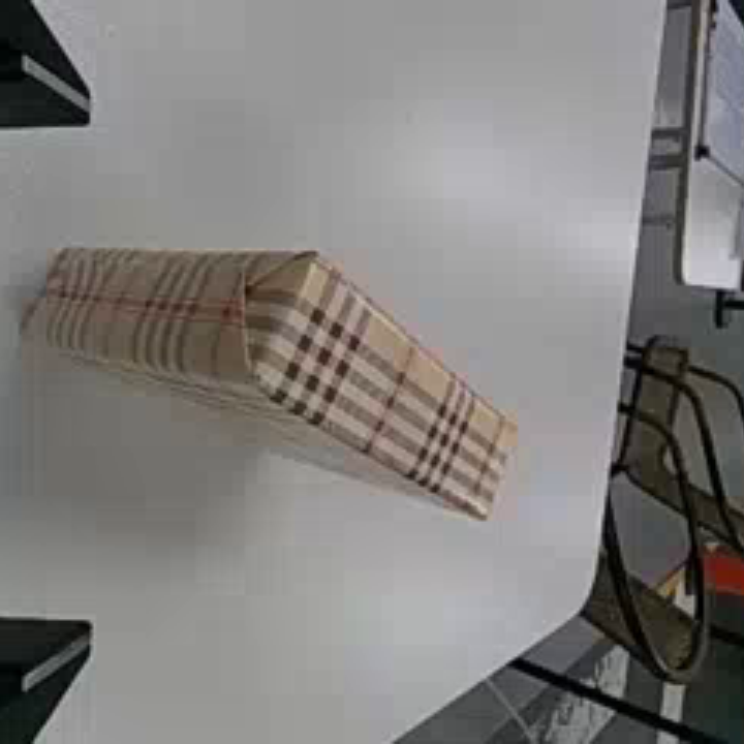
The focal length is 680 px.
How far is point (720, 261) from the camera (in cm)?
123.8
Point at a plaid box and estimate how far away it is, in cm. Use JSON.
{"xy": [243, 330], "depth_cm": 13.2}
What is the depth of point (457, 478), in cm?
18.2
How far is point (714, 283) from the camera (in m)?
1.218
